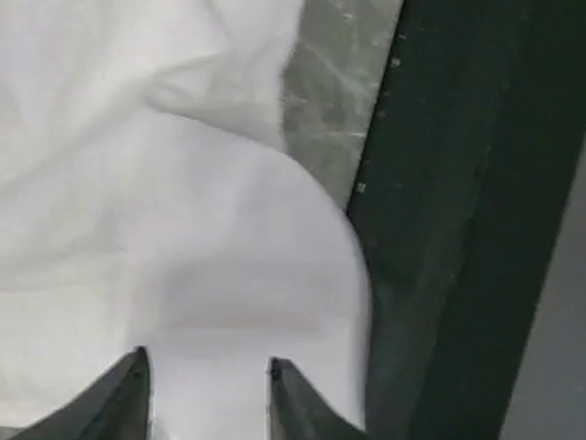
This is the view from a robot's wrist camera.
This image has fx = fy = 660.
**Question:** Does the hand's line of travel pass the white shirt at (4, 105) at a distance of 50 mm or less?
Options: No | Yes
**Answer:** No

**Question:** Looking at this frame, how far are the fingertips from the black rail at (490, 187)?
Options: 120 mm | 253 mm | 56 mm | 537 mm
**Answer:** 253 mm

**Question:** After a 300 mm push forward along its pointing axis, is the end effector still shy of the white shirt at (4, 105)?
Options: No | Yes
**Answer:** No

